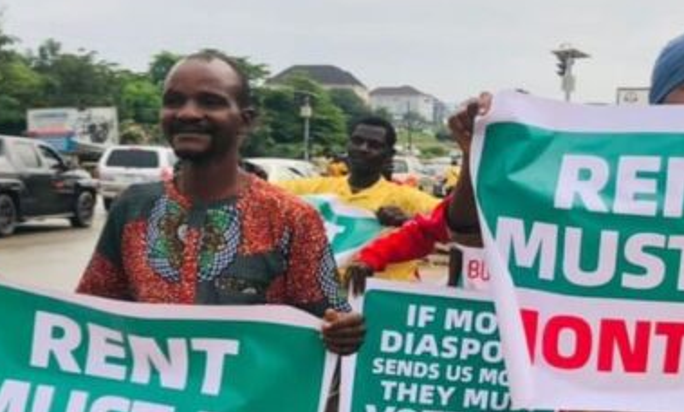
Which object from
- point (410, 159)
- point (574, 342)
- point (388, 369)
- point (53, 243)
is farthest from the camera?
point (410, 159)

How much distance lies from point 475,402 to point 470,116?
1.82m

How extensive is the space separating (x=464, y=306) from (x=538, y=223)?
156 cm

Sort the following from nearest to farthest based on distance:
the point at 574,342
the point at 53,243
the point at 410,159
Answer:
the point at 574,342 → the point at 53,243 → the point at 410,159

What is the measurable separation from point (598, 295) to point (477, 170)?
16.2 inches

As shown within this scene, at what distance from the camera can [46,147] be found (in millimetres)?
19208

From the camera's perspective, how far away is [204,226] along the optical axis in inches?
97.8

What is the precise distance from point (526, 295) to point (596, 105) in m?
0.47

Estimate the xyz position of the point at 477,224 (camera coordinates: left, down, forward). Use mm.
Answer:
(-337, 46, 2500)

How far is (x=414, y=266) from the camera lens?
5095 mm

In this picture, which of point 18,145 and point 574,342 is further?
point 18,145

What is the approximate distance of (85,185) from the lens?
20292 millimetres

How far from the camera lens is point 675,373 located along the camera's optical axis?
2248 millimetres

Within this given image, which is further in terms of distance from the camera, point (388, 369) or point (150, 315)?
point (388, 369)

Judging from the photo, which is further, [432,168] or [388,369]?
[432,168]

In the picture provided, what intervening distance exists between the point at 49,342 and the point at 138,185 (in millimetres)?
453

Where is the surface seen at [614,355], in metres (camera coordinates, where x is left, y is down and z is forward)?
(-0.63, 0.34, 2.28)

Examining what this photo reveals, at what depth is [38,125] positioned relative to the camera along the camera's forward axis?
176ft

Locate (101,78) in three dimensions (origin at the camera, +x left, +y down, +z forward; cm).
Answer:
(1429, -756, 6362)

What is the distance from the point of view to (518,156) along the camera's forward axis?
7.86ft

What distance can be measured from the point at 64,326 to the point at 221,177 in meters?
0.53

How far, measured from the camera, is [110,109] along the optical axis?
186 ft

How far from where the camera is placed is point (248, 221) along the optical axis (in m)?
2.49
